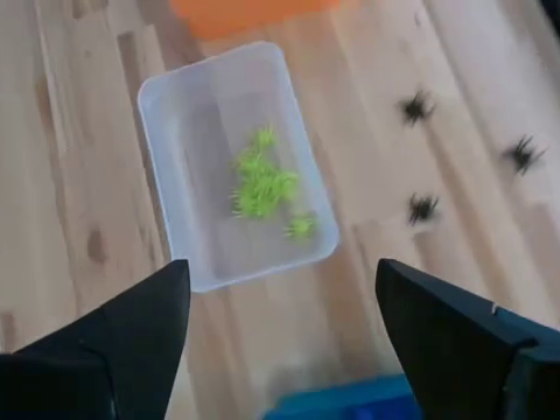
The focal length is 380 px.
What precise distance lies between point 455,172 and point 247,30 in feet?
0.809

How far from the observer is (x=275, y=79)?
35.9 centimetres

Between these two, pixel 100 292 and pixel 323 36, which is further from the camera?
pixel 323 36

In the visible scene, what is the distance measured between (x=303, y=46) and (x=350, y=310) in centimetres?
26.0

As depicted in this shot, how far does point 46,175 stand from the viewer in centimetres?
37.7

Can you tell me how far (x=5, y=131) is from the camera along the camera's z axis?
390mm

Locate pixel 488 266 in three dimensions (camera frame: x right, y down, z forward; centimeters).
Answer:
(17.6, 4.8, 33.3)

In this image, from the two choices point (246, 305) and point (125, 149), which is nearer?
point (246, 305)

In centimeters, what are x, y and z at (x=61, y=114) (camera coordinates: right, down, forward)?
(-23.4, -10.2, 38.9)

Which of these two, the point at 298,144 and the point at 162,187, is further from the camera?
the point at 298,144

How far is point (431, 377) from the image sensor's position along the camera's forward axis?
82mm

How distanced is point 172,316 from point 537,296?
341 millimetres

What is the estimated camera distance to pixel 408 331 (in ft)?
0.296

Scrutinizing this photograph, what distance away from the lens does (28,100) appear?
39.5 centimetres

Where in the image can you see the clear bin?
(224, 175)

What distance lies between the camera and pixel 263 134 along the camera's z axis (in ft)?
1.204

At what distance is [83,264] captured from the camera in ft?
1.174

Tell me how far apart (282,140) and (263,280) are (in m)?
0.134
